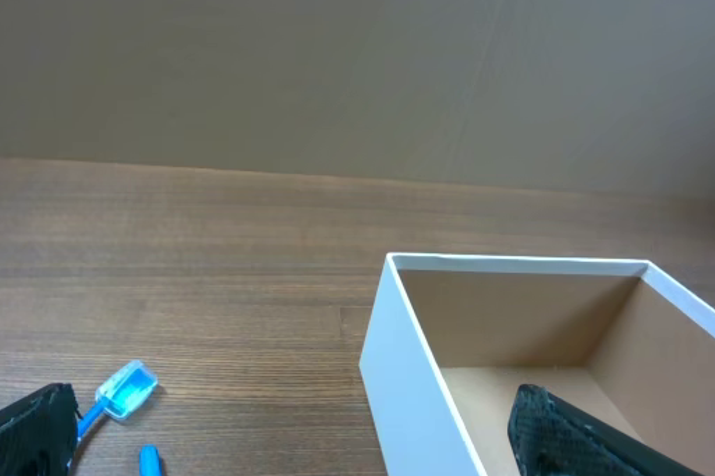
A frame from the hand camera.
- Tell the distance of the fingers tips to the blue toothbrush at pixel (121, 394). I need it in centimetres.
- 22.4 cm
